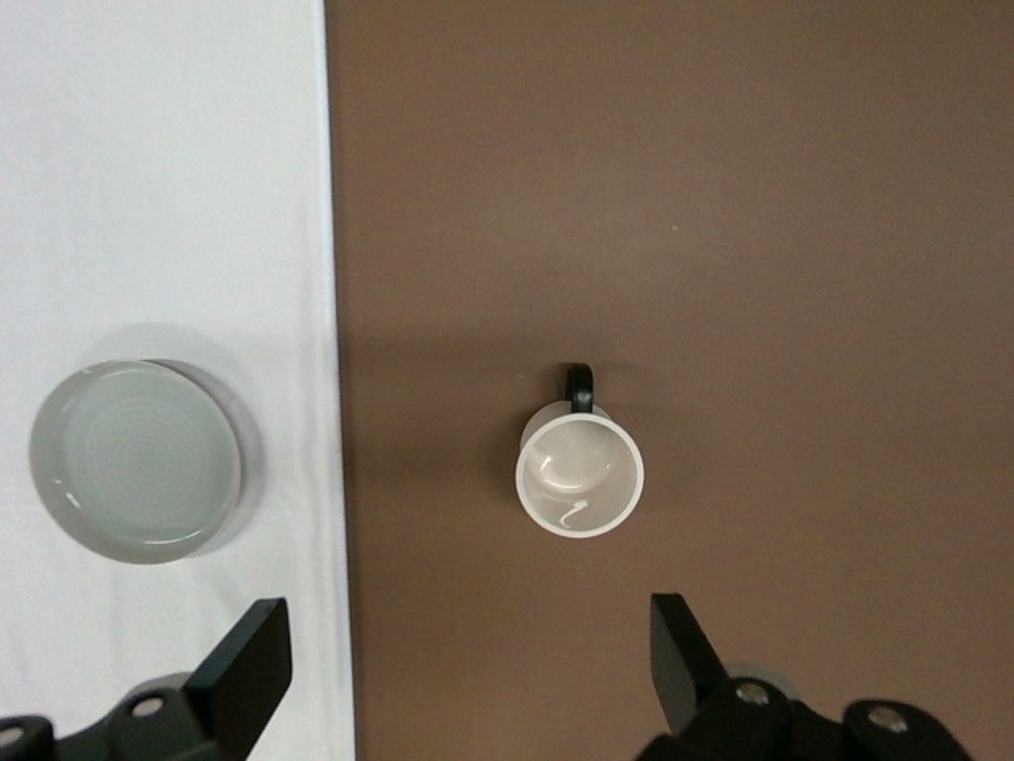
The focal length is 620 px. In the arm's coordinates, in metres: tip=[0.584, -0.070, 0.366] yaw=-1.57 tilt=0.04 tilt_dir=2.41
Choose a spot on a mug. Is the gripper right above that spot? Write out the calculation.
Mug: pixel (582, 470)
Where the gripper would land: (506, 388)
Offset right in the image ≈ 0.065 m
Offset up in the image ≈ -0.072 m
Image right, in the arm's axes = (cos(yaw), sin(yaw)) = (cos(-1.57), sin(-1.57)) = (0.001, -1.000)
Image up, in the arm's axes = (-sin(yaw), cos(yaw)) = (1.000, 0.001)
Move = offset right × image right + offset up × image up = 0.065 × (0.001, -1.000) + (-0.072) × (1.000, 0.001) = (-0.072, -0.065) m
Target = tip + move = (0.584, -0.070) + (-0.072, -0.065) = (0.512, -0.135) m
Distance to move = √((-0.072)² + (-0.065)²) = 0.097 m
Lined up (within 0.02 m)? 0.097 ≥ 0.02, so no
